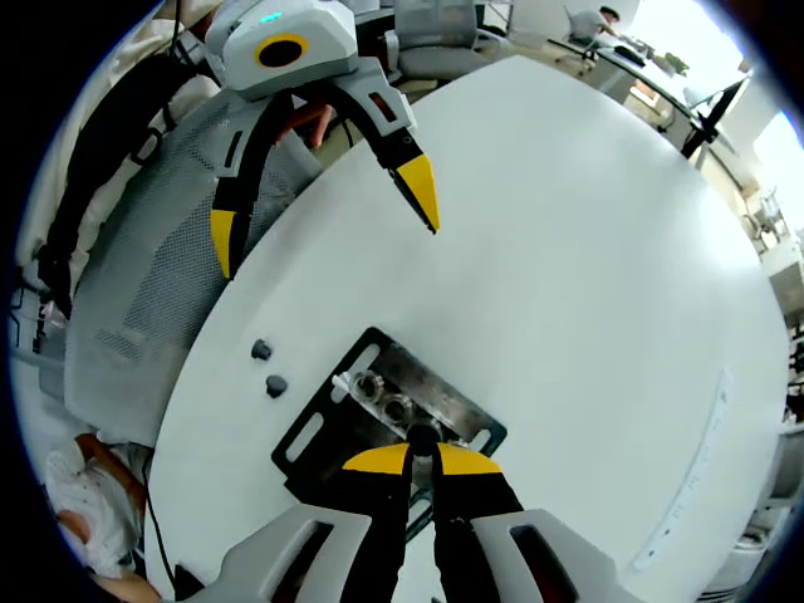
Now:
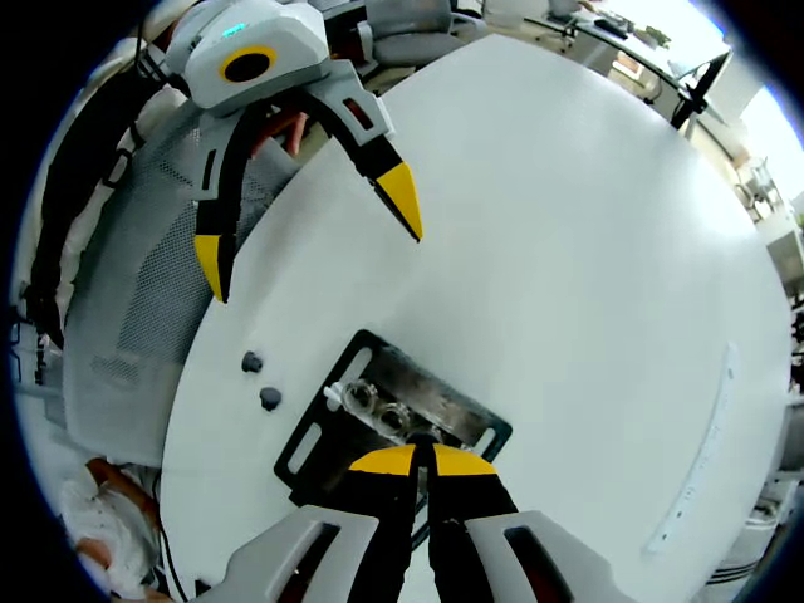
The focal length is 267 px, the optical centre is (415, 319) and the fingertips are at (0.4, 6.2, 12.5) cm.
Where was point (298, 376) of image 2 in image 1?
[306, 365]
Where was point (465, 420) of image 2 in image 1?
[464, 416]
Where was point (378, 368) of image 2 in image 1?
[386, 362]
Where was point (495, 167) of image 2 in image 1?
[509, 179]
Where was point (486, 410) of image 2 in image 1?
[484, 411]
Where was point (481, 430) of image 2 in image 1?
[478, 428]
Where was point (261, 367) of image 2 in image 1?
[270, 355]
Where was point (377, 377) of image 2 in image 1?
[384, 369]
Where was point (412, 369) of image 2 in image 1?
[417, 366]
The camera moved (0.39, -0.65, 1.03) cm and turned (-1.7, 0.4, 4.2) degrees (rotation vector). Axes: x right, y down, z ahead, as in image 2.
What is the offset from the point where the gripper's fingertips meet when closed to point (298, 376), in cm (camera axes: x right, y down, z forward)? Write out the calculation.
Same point in image 1: (306, 365)
Lens distortion: too large to triangulate
Depth by eye: about 20.0 cm
Right of the camera: about -9.6 cm
Down from the camera: about 4.7 cm
Offset = (right, down, depth) - fingertips = (-9.6, 4.7, 20.0) - (0.4, 6.2, 12.5) = (-10.0, -1.5, 7.5) cm
Between the fingers? no
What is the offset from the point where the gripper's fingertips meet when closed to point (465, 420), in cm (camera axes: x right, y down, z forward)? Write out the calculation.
Same point in image 1: (464, 416)
Lens distortion: small
Corrected for the turn = (464, 416) rotated by (1.7, -0.4, -4.2) degrees = (468, 403)
Disparity in y = 403 - 420 = -17 px
Pixels from centre = 403 - 319 = 84 px
Depth = (focal length * move down - pixels from centre * move ahead) / disparity = (267 * (-0.65) - 84 * 1.03) / (-17) = (-173.55 - 86.52) / (-17) = -260.07 / (-17) = 15.3 cm
Right of the camera: about 3.0 cm
Down from the camera: about 6.2 cm
Offset = (right, down, depth) - fingertips = (3.0, 6.2, 15.3) - (0.4, 6.2, 12.5) = (2.6, 0.0, 2.8) cm
Between the fingers? no
